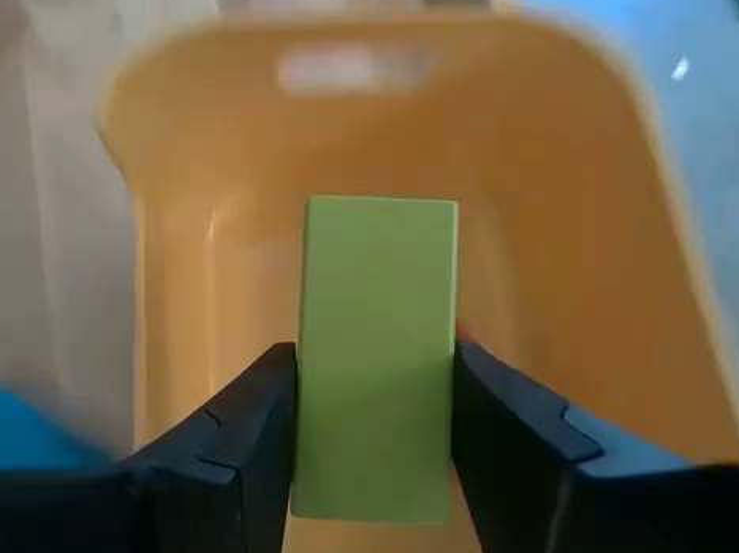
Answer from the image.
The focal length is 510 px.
Q: The point at (486, 94) — depth?
(1) 28.7 centimetres
(2) 16.6 centimetres
(3) 9.6 centimetres
A: (2) 16.6 centimetres
Q: Out of the point at (244, 397) and the point at (144, 139), which is closer in?
(1) the point at (244, 397)
(2) the point at (144, 139)
A: (1) the point at (244, 397)
Q: From the camera, how far is the point at (203, 100)?
(1) 66.6 centimetres
(2) 30.6 centimetres
(3) 14.1 centimetres
A: (3) 14.1 centimetres
Q: Taking 4 centimetres as the threshold, is the point at (372, 349) beyond it from the camera?
(1) No
(2) Yes
A: (2) Yes
